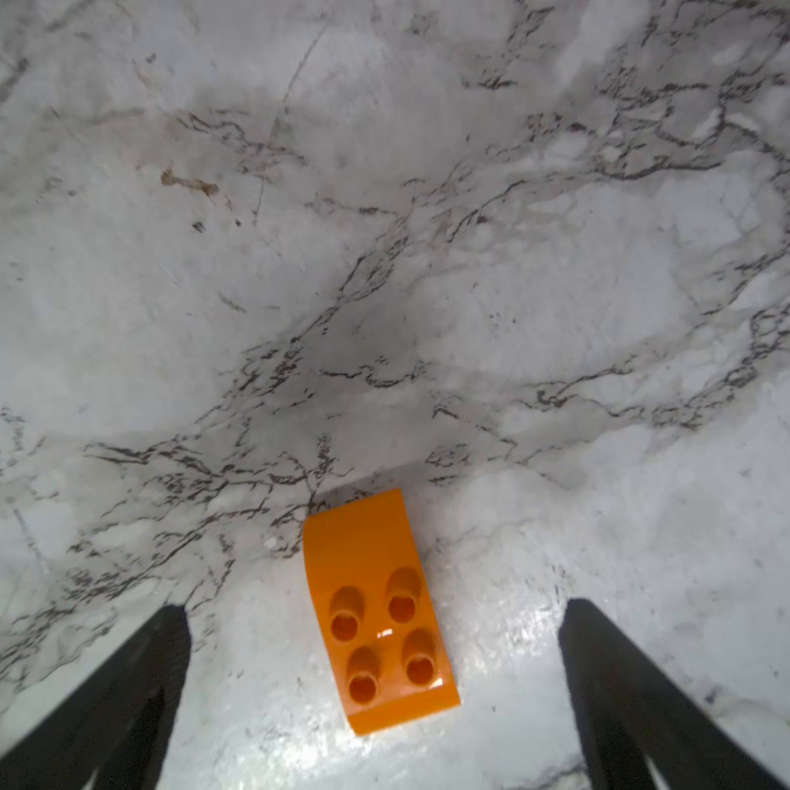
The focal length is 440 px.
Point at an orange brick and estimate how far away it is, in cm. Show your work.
Position in the image: (376, 615)
Opposite edges: (320, 629), (430, 598)
Span in the image = √((430 − 320)² + (629 − 598)²) = 114 px
Real span ≈ 3.1 cm
Distance = focal length × real span / span in the image = 440 × 3.1 / 114 = 12.0 cm
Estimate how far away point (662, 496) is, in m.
0.141
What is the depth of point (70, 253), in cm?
14.3
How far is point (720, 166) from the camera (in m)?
0.141
